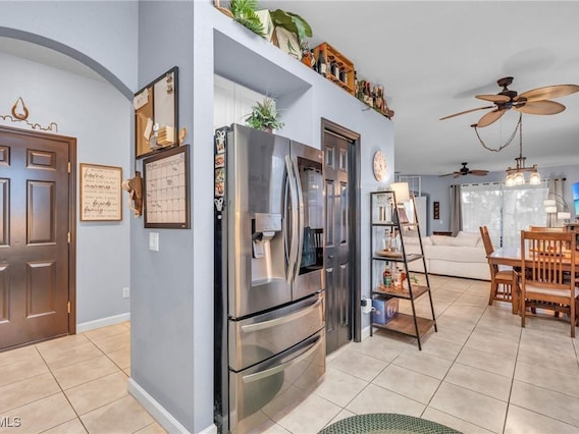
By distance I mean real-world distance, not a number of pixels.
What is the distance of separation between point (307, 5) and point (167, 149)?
4.93 ft

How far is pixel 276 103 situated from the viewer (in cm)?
274

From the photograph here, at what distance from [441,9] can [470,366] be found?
9.42ft

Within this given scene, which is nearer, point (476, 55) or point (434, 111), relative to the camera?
point (476, 55)

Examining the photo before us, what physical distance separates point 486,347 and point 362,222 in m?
1.69

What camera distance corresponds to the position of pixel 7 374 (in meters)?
2.33

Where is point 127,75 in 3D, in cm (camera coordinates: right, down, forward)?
(-109, -95, 200)

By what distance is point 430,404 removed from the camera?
2094 millimetres

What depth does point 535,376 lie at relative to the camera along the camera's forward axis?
251 centimetres

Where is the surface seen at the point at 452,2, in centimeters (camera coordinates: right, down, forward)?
(116, -154, 223)

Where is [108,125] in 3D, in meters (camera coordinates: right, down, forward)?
(-2.08, -1.04, 3.38)

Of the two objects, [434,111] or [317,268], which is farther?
[434,111]

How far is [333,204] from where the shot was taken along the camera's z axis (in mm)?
2856

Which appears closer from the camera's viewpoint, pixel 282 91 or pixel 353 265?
pixel 282 91

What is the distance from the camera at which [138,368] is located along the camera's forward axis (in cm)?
208

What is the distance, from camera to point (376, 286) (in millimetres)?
3415

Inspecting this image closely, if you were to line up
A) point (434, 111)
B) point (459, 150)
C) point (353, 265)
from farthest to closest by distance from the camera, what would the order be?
point (459, 150), point (434, 111), point (353, 265)

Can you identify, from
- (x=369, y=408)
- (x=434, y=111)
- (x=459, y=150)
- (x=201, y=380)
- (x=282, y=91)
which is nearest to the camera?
(x=201, y=380)

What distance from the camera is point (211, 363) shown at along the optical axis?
1.74 m

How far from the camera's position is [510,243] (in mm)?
9786

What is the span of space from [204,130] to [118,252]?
8.20ft

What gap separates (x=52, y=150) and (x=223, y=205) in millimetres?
2495

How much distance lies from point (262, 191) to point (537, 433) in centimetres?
216
